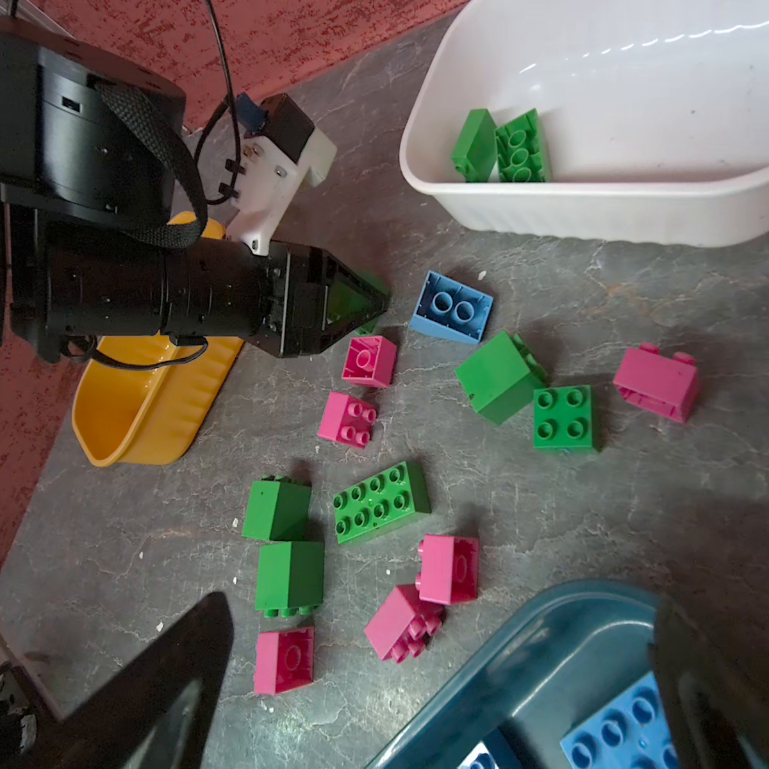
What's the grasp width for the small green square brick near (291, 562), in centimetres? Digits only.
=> 4.4
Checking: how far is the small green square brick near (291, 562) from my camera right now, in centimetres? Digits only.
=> 28.7
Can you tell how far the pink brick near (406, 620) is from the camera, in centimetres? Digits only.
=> 23.2
